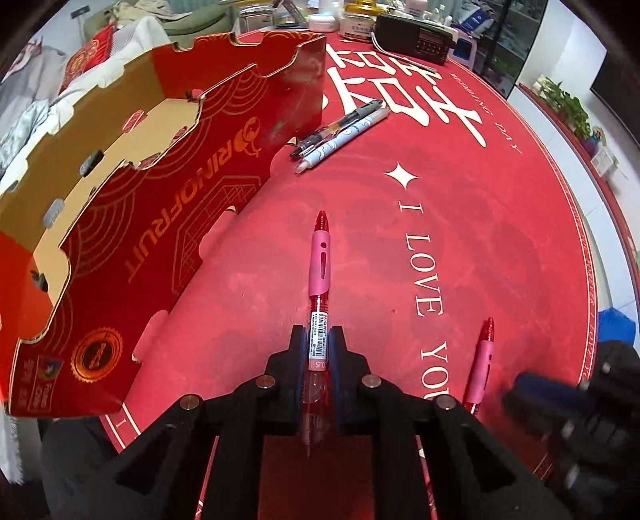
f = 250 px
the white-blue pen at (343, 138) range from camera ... 179 millimeters
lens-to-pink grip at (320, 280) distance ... 135 millimeters
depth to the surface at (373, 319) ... 133 millimeters
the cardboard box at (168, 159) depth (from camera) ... 79 millimeters
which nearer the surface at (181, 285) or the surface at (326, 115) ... the surface at (181, 285)
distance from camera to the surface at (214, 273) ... 140 millimeters
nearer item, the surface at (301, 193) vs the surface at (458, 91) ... the surface at (301, 193)
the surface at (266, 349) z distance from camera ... 126 millimeters
